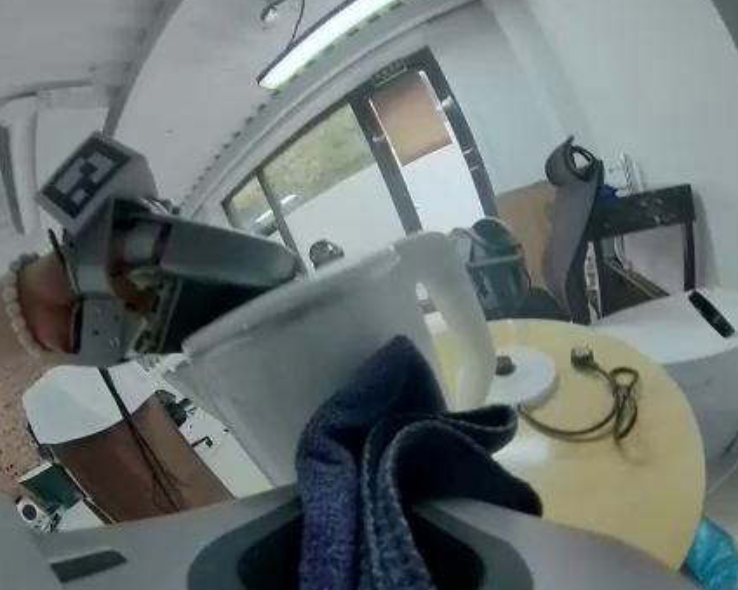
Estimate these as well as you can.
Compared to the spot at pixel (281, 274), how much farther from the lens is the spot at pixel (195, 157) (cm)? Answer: The spot at pixel (195, 157) is 265.2 cm farther back.
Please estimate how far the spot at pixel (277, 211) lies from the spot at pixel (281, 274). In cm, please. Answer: Close to 374.4 cm.
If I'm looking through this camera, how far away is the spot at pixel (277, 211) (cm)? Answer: 351.0 cm, roughly.
